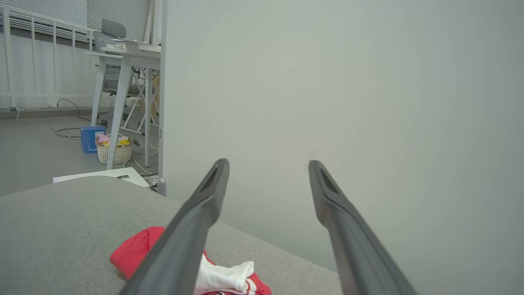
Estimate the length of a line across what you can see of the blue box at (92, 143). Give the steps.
Real span ≈ 20.8 cm
Endpoints: (92, 126), (92, 153)
Span in the image = 153 − 126 = 27 px
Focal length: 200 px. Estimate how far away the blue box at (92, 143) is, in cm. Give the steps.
Depth = focal length × real span / span in the image = 200 × 20.8 / 27 = 154.1 cm
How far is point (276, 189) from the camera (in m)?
0.606
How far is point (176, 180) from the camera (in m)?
0.822
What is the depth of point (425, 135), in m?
0.422
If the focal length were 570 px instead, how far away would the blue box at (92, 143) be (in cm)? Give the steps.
Depth = focal length × real span / span in the image = 570 × 20.8 / 27 = 439.1 cm
